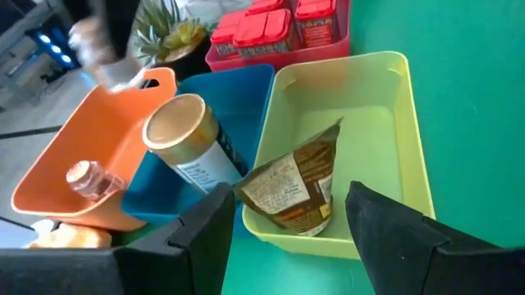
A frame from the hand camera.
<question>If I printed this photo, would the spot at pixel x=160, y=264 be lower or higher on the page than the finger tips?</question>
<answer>lower</answer>
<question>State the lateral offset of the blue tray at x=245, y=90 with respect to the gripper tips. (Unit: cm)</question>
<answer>left 3.7</answer>
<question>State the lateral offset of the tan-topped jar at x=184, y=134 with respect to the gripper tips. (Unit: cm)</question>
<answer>left 7.6</answer>
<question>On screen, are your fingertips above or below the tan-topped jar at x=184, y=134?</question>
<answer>below</answer>
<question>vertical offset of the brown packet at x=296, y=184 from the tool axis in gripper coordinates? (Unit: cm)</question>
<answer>down 4.0</answer>
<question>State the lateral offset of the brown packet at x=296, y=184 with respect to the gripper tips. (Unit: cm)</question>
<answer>right 1.4</answer>
